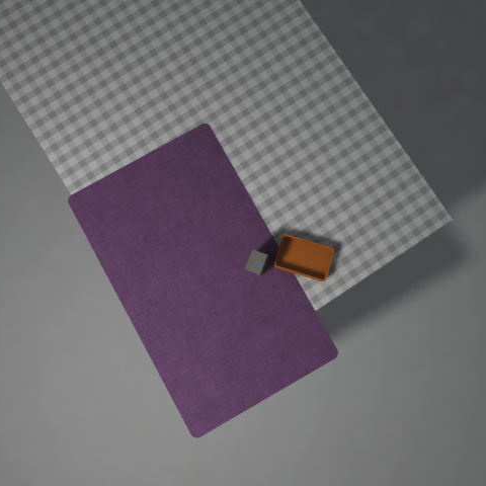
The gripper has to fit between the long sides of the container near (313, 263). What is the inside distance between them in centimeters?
6.9
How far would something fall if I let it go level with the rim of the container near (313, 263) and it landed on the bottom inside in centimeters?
2.1
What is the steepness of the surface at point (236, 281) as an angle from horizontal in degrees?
0
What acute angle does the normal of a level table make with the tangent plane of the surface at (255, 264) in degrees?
90
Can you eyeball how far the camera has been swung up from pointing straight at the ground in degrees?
7
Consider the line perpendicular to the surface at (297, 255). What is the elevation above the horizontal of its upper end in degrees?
90
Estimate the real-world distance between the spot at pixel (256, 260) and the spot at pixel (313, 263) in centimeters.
14.8
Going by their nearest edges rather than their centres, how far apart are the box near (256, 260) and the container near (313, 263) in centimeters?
1.6
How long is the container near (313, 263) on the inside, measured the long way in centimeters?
11.0
